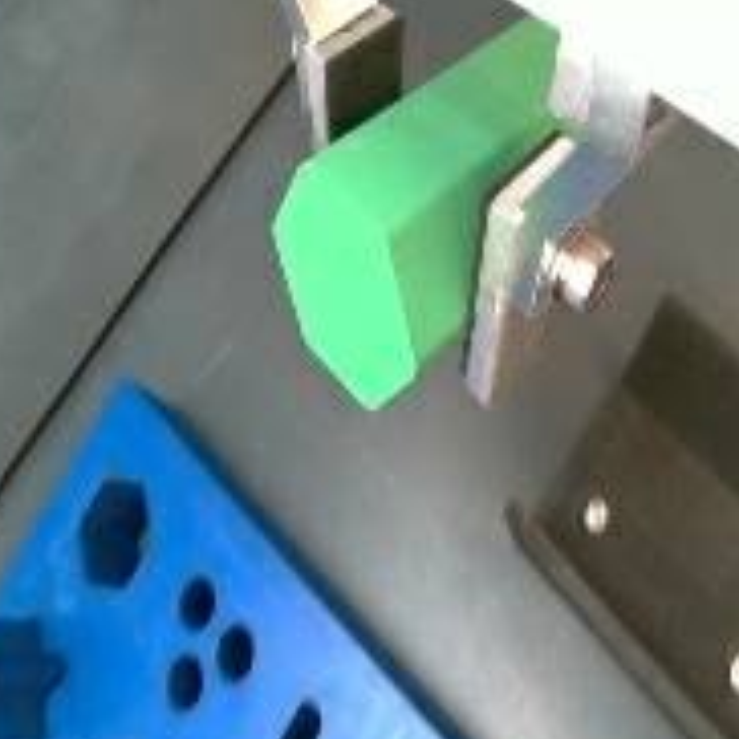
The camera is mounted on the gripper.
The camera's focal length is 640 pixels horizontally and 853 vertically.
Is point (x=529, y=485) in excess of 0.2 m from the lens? Yes.
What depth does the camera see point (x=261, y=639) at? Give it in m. About 0.277 m from the camera.
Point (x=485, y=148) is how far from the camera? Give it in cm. 12.6 cm or so.
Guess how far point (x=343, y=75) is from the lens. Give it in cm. That's 13.4 cm.
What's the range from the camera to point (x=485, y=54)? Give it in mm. I'd say 146 mm.
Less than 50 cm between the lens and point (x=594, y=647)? Yes.
